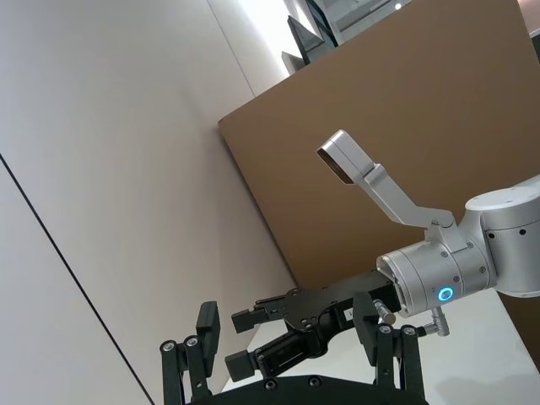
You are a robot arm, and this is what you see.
measured depth of point (213, 275) ... 0.727 metres
point (411, 342) distance from viewpoint ... 0.149 metres
point (50, 237) vs point (164, 181) nearer ... point (50, 237)
